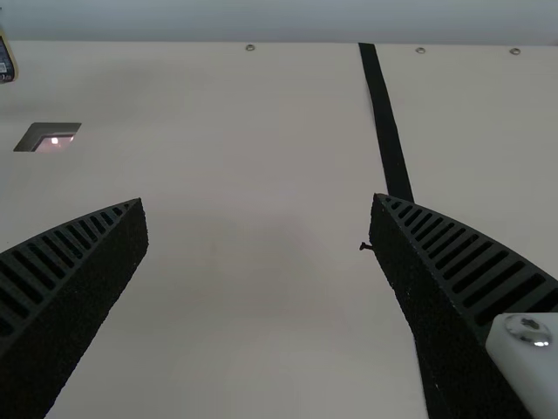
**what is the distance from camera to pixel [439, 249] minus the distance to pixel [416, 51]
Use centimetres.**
-42.7 centimeters

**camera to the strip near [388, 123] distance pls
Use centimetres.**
41.3 centimeters

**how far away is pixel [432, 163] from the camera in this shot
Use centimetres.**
37.4 centimeters

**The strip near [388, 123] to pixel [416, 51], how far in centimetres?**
18.5 centimeters

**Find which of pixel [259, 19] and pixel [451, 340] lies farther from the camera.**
pixel [259, 19]

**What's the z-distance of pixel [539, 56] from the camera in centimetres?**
50.4 centimeters

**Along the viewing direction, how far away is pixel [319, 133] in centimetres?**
40.3 centimeters

